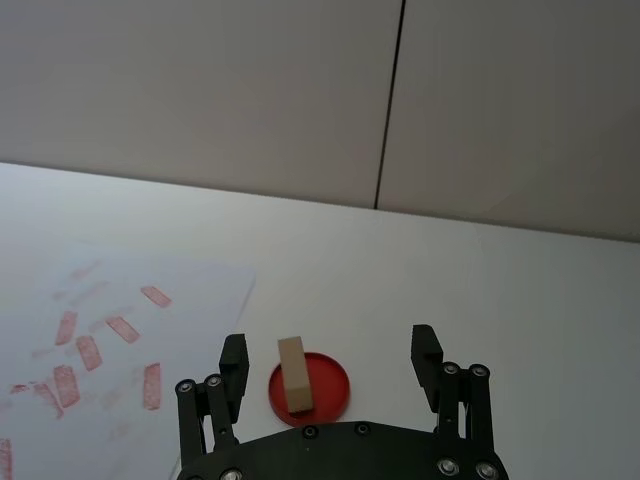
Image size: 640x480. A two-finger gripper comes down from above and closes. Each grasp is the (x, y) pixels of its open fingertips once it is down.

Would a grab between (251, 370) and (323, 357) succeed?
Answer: Yes

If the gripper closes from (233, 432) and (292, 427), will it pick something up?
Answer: No

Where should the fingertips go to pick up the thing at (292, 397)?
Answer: [[266, 392], [318, 384]]

